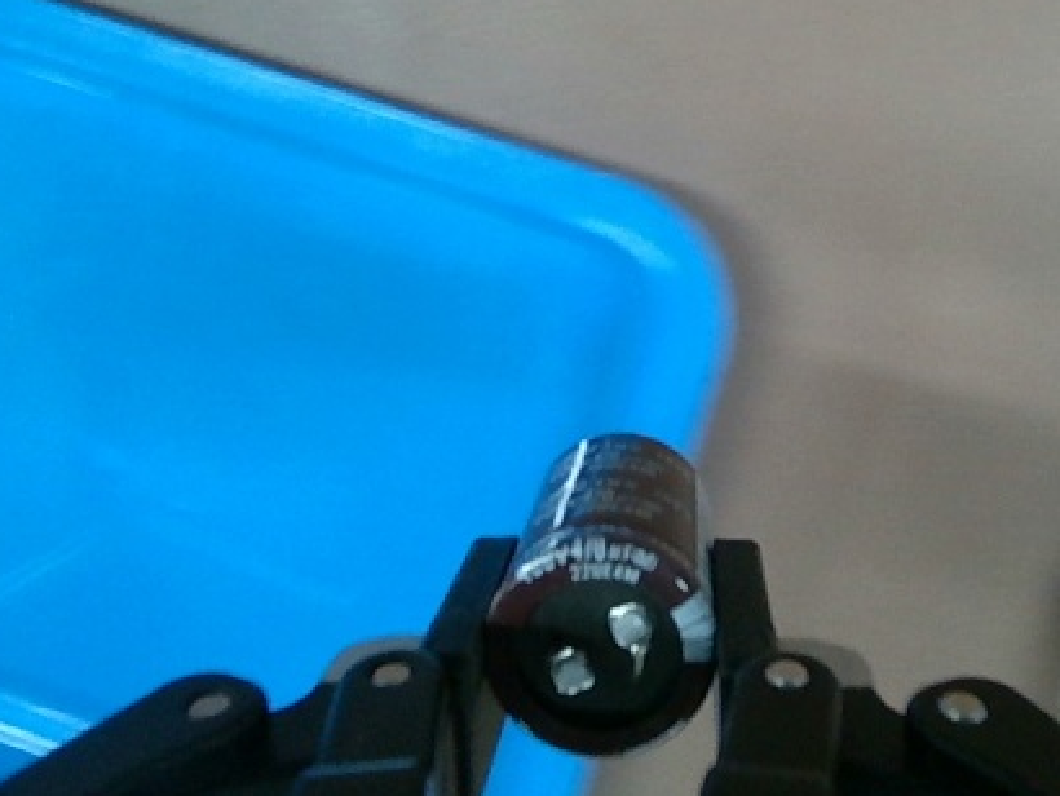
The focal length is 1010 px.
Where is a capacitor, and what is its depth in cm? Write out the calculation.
Position in the image: (601, 616)
Edges: (497, 594), (709, 594)
Size in the image = 709 - 497 = 212 px
True size ≈ 2.8 cm
Distance = focal length * true size / size in the image = 1010 * 2.8 / 212 = 13.3 cm
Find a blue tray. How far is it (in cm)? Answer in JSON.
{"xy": [215, 334], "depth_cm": 29.3}
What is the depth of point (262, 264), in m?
0.288
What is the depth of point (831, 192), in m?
0.270
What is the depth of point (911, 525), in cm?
28.5
